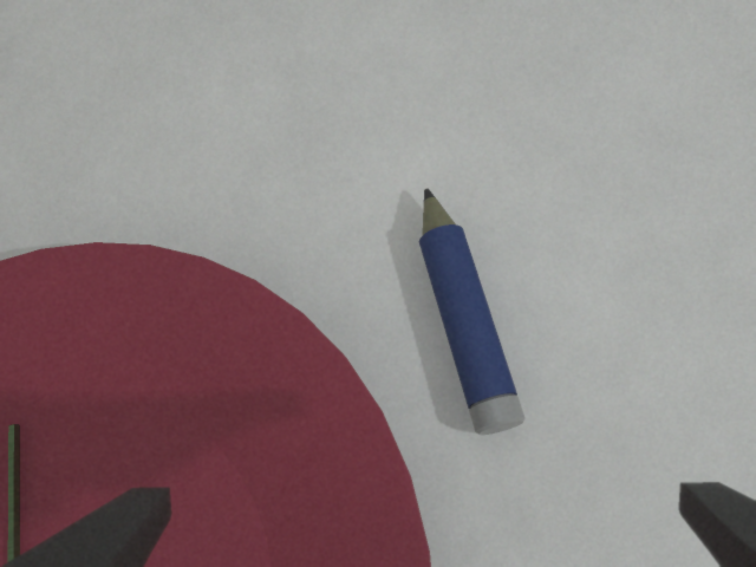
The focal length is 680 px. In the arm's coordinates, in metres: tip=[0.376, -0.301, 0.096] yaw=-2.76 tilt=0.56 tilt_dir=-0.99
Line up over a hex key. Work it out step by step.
Hex key: pixel (13, 491)
Where the gripper would land: (449, 518)
Offset right in the image ≈ -0.152 m
Offset up in the image ≈ 0.010 m
Image right, in the arm's axes = (cos(yaw), sin(yaw)) = (cos(-2.76), sin(-2.76)) = (-0.928, -0.372)
Image up, in the arm's axes = (-sin(yaw), cos(yaw)) = (0.372, -0.928)
Move = offset right · image right + offset up · image up = -0.152 · (-0.928, -0.372) + 0.010 · (0.372, -0.928) = (0.145, 0.047) m
Goal = tip + move = (0.376, -0.301) + (0.145, 0.047) = (0.521, -0.254) m
Length of the move = √(0.145² + 0.047²) = 0.152 m
Already lined up (within 0.02 m)? 0.152 ≥ 0.02, so no
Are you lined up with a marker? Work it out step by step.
Marker: pixel (468, 323)
Where the gripper would land: (449, 518)
Offset right in the image ≈ 0.010 m
Offset up in the image ≈ 0.062 m
Image right, in the arm's axes = (cos(yaw), sin(yaw)) = (cos(-2.76), sin(-2.76)) = (-0.928, -0.372)
Image up, in the arm's axes = (-sin(yaw), cos(yaw)) = (0.372, -0.928)
Move = offset right · image right + offset up · image up = 0.010 · (-0.928, -0.372) + 0.062 · (0.372, -0.928) = (0.014, -0.061) m
Goal = tip + move = (0.376, -0.301) + (0.014, -0.061) = (0.390, -0.362) m
Length of the move = √(0.014² + (-0.061)²) = 0.063 m
Lined up (within 0.02 m)? 0.063 ≥ 0.02, so no
